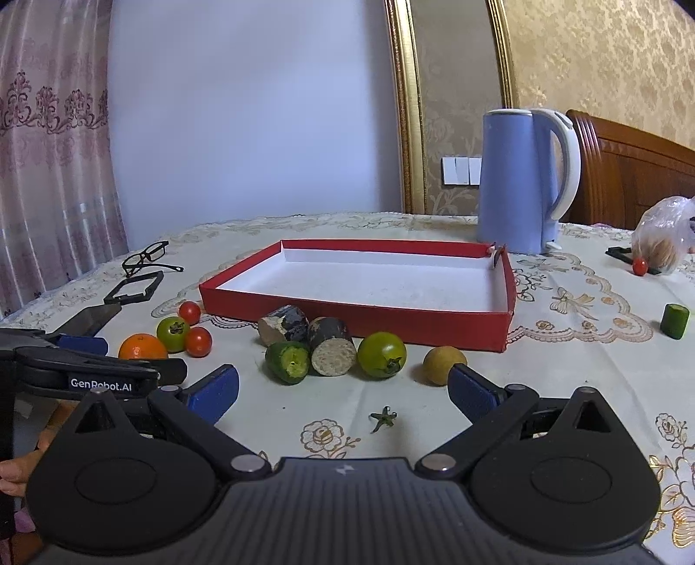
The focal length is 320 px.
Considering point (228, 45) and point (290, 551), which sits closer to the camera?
point (290, 551)

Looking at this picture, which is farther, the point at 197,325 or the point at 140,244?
the point at 140,244

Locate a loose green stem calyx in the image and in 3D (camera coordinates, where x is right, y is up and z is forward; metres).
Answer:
[382,418], at (0.025, -0.081, 0.192)

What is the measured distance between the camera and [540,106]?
0.873 m

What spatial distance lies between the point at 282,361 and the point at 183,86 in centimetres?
131.0

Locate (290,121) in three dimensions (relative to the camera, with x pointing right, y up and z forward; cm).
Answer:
(-18.8, 60.3, 104.1)

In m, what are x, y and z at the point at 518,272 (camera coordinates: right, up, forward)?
(0.236, 0.024, 0.391)

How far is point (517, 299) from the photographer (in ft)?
1.056

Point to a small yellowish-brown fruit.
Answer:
(444, 365)

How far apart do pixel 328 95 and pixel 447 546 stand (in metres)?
1.203

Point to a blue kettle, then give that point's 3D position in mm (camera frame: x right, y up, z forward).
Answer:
[521,183], at (278, 166, 431)

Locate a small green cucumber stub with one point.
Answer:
[676, 320]

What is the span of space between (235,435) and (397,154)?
1.071 metres

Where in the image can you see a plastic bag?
(663,241)

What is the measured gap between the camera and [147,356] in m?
0.223

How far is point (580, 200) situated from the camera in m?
0.887

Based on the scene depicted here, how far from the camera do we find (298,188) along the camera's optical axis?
3.716ft

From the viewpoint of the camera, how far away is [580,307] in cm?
28.8

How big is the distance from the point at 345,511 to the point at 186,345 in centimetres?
26.4

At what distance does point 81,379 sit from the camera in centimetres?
12.2

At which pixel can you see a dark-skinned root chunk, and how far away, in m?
(332,352), 0.231 m

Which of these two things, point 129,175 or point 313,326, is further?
point 129,175

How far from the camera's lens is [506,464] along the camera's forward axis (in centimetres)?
5.1
